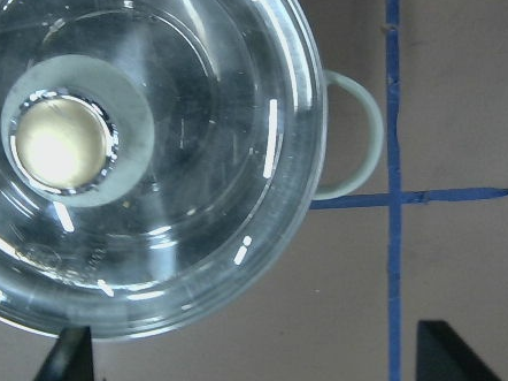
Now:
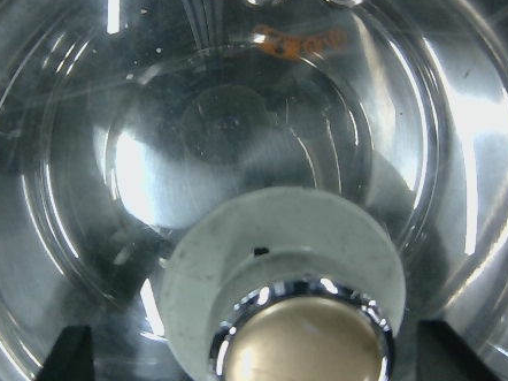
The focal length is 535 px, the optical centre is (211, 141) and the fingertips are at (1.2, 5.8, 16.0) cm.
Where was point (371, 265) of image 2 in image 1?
[131, 110]
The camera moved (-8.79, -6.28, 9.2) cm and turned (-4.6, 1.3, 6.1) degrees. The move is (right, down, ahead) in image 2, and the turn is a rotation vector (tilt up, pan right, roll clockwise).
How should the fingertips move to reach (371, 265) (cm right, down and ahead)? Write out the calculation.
Match in image 1: (131, 110)
Lens distortion: small
Corrected for the turn = (131, 110) rotated by (4.6, -1.3, -6.1) degrees = (113, 76)
Parallax in x = 113 - 371 = -258 px
Pixels from centre = 113 - 211 = -98 px
Depth = (focal length * move right - pixels from centre * move ahead) / parallax = (535 * (-8.79) - (-98) * 9.2) / (-258) = (-4702.65 - (-901.6)) / (-258) = -3801.05 / (-258) = 14.7 cm
Right of the camera = (x - centre x) * depth / focal length = (371 - 211) * 14.7 / 535 = 4.4 cm
Down from the camera = (y - centre y) * depth / focal length = (265 - 141) * 14.7 / 535 = 3.4 cm
Offset = (right, down, depth) - fingertips = (4.4, 3.4, 14.7) - (1.2, 5.8, 16.0) = (3.2, -2.4, -1.3) cm
Would the fingertips close on that exact spot? no
